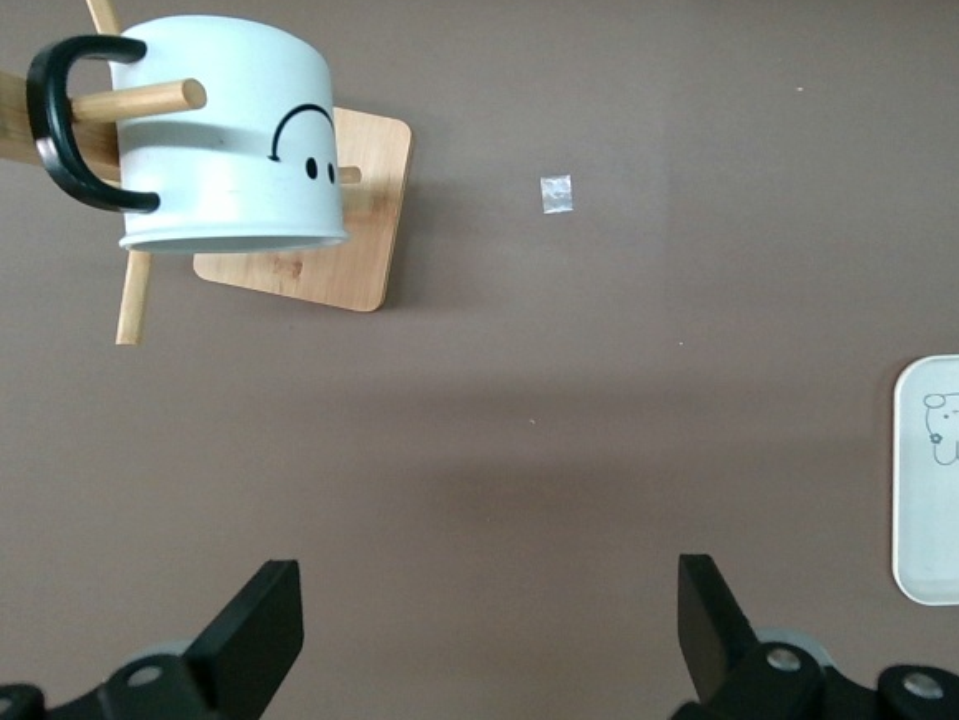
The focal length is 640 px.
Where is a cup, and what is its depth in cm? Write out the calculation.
Pixel: (237, 174)
Opposite edges: (40, 153), (333, 122)
Span in the image = √((333 − 40)² + (153 − 122)²) = 295 px
Physical span ≈ 10.8 cm
Depth = focal length × physical span / span in the image = 640 × 10.8 / 295 = 23.4 cm
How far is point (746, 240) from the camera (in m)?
0.531
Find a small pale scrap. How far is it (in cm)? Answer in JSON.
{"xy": [556, 189], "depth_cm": 53.0}
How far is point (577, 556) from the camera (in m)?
0.555
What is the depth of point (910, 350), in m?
0.537
